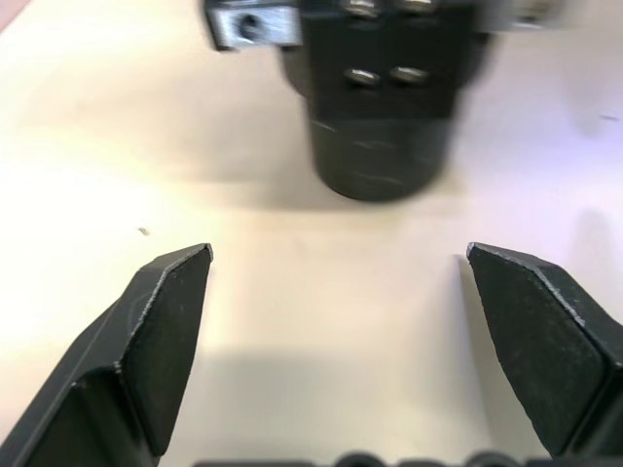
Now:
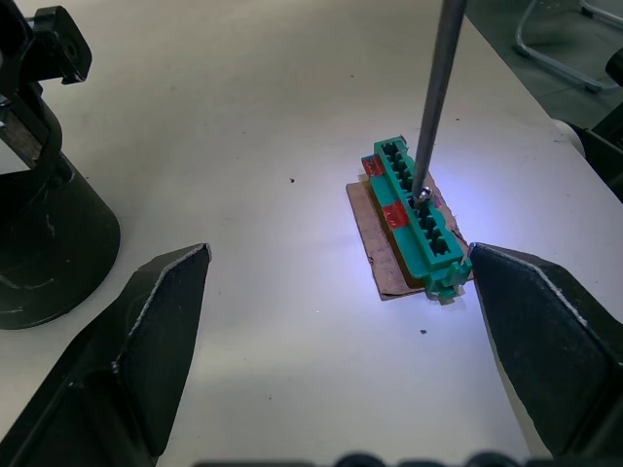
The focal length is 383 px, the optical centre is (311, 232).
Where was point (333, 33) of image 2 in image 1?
out of view
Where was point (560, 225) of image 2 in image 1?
out of view
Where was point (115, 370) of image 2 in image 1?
on the gripper
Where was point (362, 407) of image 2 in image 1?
out of view
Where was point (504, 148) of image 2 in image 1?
out of view
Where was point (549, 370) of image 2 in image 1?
on the gripper
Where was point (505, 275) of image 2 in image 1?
on the gripper
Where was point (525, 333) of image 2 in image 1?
on the gripper
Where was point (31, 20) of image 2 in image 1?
out of view
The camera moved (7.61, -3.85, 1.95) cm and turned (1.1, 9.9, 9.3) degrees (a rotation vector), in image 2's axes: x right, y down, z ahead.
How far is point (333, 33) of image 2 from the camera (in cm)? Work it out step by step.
In image 1: out of view, so can't triangulate
Depth by eye ≈ 17.6 cm
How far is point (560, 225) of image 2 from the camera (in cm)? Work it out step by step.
In image 1: out of view, so can't triangulate
Depth by eye ≈ 10.8 cm
